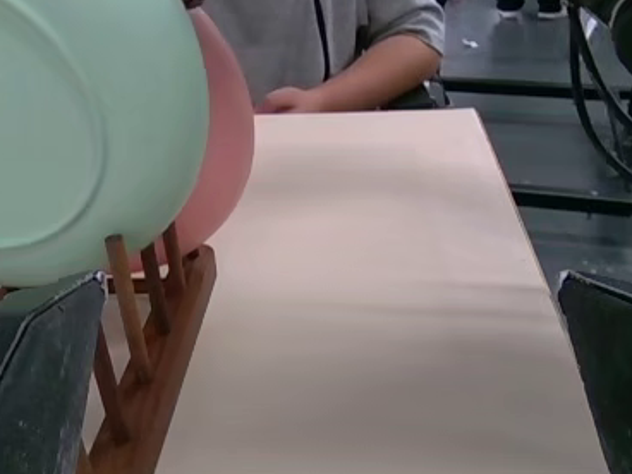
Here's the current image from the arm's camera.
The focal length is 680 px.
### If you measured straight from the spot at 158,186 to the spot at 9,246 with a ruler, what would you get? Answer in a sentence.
Measured in 3D, the distance from the spot at 158,186 to the spot at 9,246 is 6.9 cm.

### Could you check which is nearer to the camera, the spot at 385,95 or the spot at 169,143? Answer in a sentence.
Looking at the spot at 385,95 and the spot at 169,143, the camera sits closer to the spot at 169,143.

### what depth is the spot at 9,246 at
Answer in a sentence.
Relative to the camera, the spot at 9,246 sits at a depth of 26.8 cm.

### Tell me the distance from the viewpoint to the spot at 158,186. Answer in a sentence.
The distance between the lens and the spot at 158,186 is 25.9 cm.

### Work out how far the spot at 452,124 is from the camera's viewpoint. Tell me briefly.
The spot at 452,124 is at a depth of 63.1 cm.

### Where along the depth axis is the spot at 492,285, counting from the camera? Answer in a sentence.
Along the camera's viewing axis, the spot at 492,285 is 39.7 cm out.

